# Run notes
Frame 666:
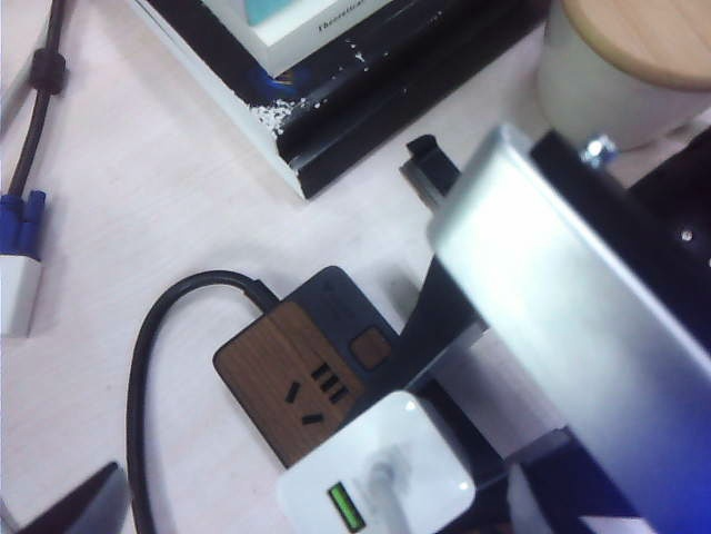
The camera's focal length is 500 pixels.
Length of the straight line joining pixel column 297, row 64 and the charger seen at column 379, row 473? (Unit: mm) The estimated distance from the charger seen at column 379, row 473 to pixel column 297, row 64 is 190 millimetres.
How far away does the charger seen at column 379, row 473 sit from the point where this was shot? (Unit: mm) The charger seen at column 379, row 473 lies at roughly 140 millimetres from the camera.
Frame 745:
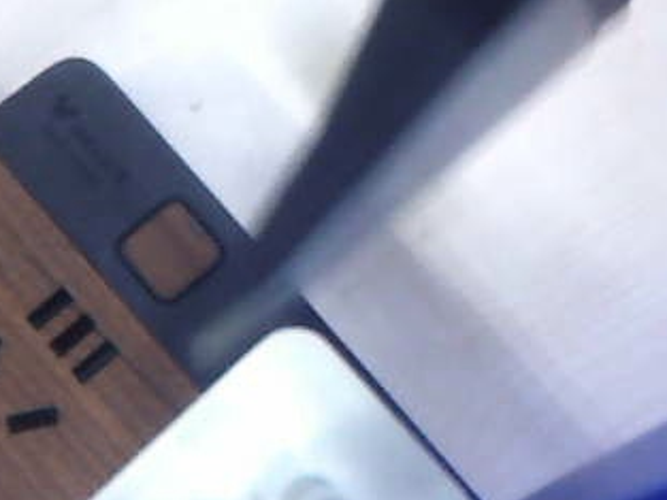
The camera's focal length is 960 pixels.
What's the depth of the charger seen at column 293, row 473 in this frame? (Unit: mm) The range from the camera to the charger seen at column 293, row 473 is 109 millimetres.
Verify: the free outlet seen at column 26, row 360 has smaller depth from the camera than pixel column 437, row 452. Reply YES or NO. YES
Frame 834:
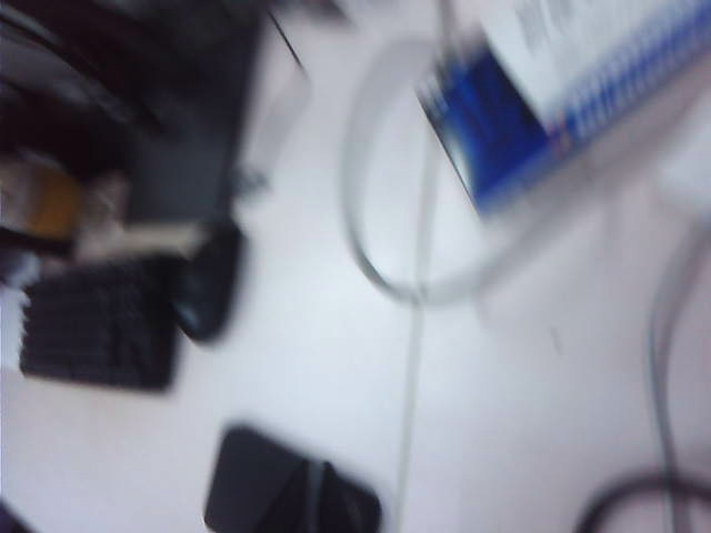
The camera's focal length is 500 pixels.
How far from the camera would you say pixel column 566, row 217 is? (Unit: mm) Relative to the camera, pixel column 566, row 217 sits at a depth of 280 millimetres.
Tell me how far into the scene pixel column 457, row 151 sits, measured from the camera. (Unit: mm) Looking through the camera, pixel column 457, row 151 is about 306 millimetres away.
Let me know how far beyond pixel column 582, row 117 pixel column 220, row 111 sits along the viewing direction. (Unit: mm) Subtracting the depth of pixel column 582, row 117 from that of pixel column 220, row 111 gives 282 millimetres.
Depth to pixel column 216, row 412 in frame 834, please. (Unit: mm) The range from the camera to pixel column 216, row 412 in frame 834 is 462 millimetres.
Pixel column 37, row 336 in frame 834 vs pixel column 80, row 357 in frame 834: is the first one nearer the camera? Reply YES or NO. NO
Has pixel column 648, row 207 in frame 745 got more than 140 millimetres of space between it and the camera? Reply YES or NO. YES
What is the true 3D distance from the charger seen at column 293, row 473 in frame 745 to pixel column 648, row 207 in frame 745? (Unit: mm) The charger seen at column 293, row 473 in frame 745 and pixel column 648, row 207 in frame 745 are 145 millimetres apart.
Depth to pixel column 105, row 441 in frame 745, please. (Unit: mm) The estimated depth of pixel column 105, row 441 in frame 745 from the camera is 177 millimetres.
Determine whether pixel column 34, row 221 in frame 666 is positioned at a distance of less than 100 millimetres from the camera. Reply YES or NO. NO
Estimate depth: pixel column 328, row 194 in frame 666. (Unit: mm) In camera coordinates, pixel column 328, row 194 in frame 666 has a depth of 278 millimetres.
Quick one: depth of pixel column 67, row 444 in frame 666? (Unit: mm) The image puts pixel column 67, row 444 in frame 666 at a depth of 239 millimetres.
